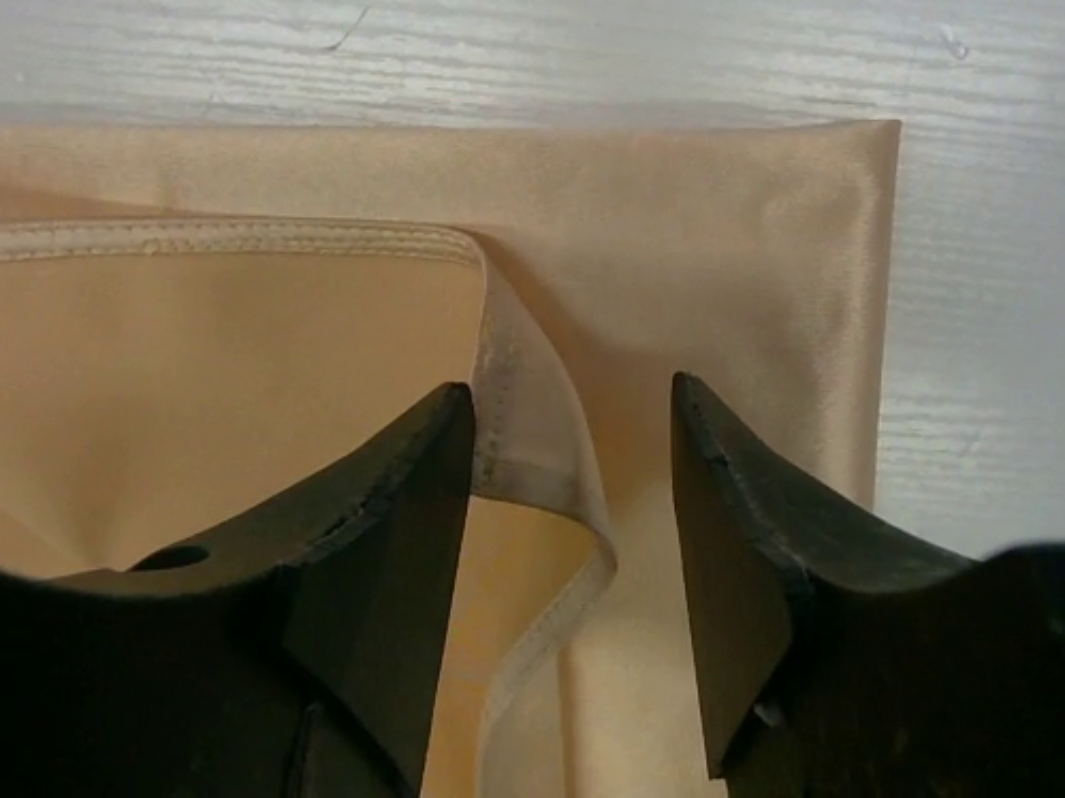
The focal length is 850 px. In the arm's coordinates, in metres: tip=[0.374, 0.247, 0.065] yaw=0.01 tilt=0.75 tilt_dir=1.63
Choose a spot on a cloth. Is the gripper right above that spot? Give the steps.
Cloth: pixel (171, 318)
Going straight down, the gripper lands at: (581, 365)
Error right in the image ≈ -0.086 m
Error up in the image ≈ 0.011 m
Image right, in the arm's axes = (cos(yaw), sin(yaw)) = (cos(0.01), sin(0.01)) = (1.000, 0.010)
Image up, in the arm's axes = (-sin(yaw), cos(yaw)) = (-0.010, 1.000)
Move = error right · image right + error up · image up = -0.086 · (1.000, 0.010) + 0.011 · (-0.010, 1.000) = (-0.086, 0.010) m
Target = tip + move = (0.374, 0.247) + (-0.086, 0.010) = (0.288, 0.257) m
Distance to move = √((-0.086)² + 0.010²) = 0.087 m
Lined up (within 0.02 m)? 0.087 ≥ 0.02, so no
